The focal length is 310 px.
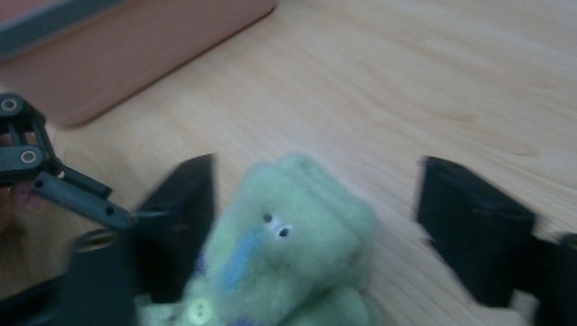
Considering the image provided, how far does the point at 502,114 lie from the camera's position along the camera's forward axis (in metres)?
0.214

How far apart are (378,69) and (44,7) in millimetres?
234

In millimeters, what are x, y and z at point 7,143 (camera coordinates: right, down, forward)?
(-119, -8, 129)

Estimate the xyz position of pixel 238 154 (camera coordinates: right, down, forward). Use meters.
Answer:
(-0.035, -0.006, 0.219)

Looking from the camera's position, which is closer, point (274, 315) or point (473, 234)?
point (473, 234)

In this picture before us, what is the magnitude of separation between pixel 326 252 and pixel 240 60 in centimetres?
21.2

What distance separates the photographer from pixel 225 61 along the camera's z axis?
28.2 cm

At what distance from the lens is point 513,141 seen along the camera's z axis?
200 millimetres

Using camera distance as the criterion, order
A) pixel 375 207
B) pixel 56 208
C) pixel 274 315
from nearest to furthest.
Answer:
pixel 274 315
pixel 375 207
pixel 56 208

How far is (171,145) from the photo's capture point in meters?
0.231

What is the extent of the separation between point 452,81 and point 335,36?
11.1 cm

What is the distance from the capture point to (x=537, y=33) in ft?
0.844

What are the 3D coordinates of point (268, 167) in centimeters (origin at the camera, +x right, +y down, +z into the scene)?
(-1.0, 0.2, 15.1)

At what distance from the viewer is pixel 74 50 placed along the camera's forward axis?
213 mm

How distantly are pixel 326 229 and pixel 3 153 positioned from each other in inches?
4.99

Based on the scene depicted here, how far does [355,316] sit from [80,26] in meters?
0.242

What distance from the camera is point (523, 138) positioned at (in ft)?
0.657

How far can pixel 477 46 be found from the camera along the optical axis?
0.256 meters

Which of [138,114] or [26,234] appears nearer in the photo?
[26,234]

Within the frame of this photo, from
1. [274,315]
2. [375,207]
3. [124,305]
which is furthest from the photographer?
[375,207]

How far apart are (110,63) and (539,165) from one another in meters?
0.305

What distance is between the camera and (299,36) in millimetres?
292

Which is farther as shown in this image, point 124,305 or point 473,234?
point 473,234
